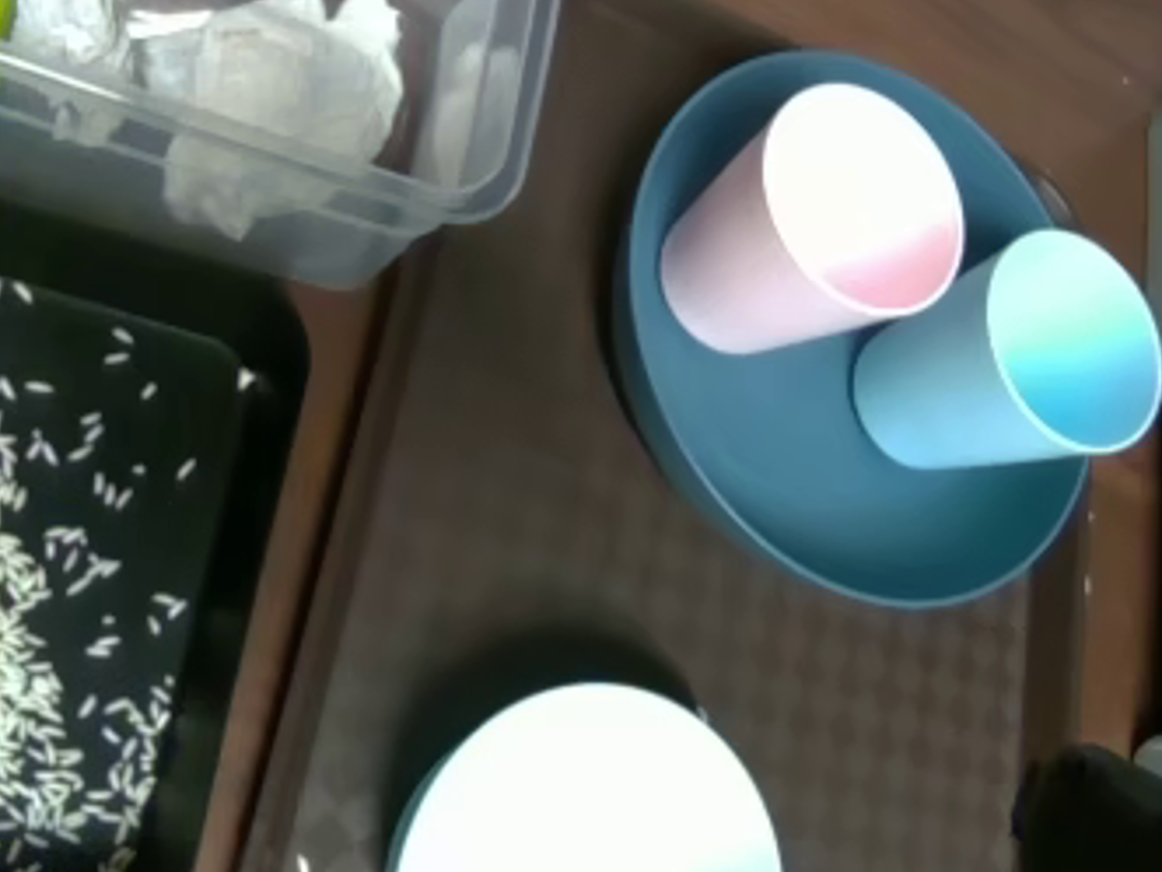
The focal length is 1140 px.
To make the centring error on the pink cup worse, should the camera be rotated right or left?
Left.
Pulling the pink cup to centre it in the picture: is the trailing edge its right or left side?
Right.
